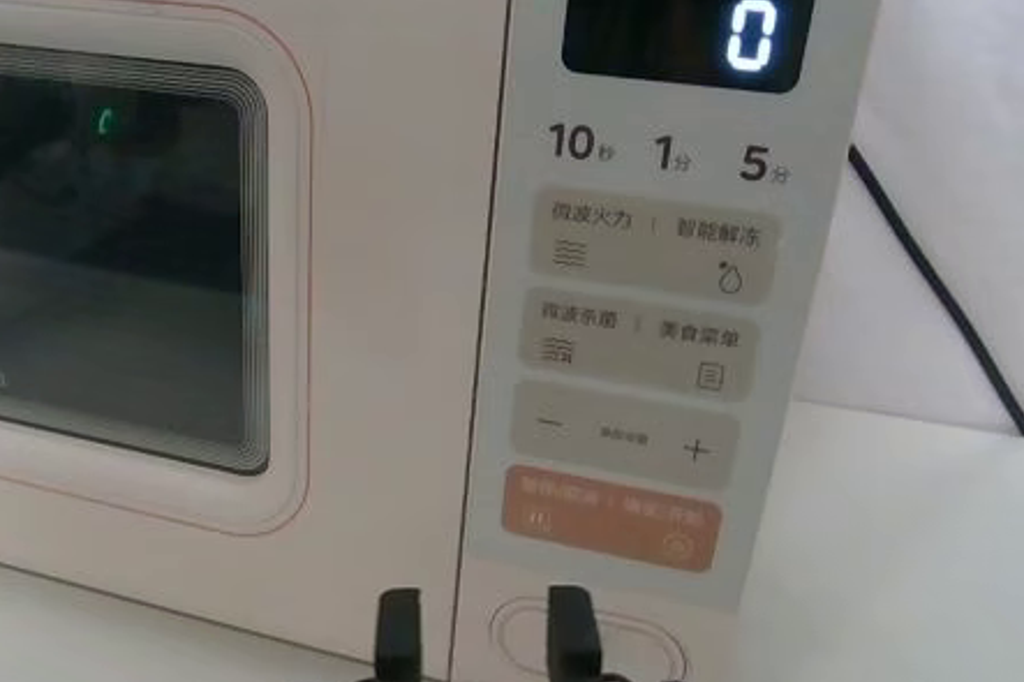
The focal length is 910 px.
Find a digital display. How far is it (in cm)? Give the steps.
Location: (659, 26)
Edge pixels: (568, 15), (805, 38)
Size in pixels = √((805 - 568)² + (38 - 15)²) = 238 px
Actual size ≈ 5.3 cm
Depth = focal length × actual size / size in pixels = 910 × 5.3 / 238 = 20.3 cm
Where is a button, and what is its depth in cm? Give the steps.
Location: (680, 447)
Edge pixels: (513, 414), (731, 455)
Size in pixels = √((731 - 513)² + (455 - 414)²) = 222 px
Actual size ≈ 5.9 cm
Depth = focal length × actual size / size in pixels = 910 × 5.9 / 222 = 24.2 cm
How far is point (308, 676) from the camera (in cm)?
31.5
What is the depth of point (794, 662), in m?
0.339
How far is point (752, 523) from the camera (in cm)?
24.6
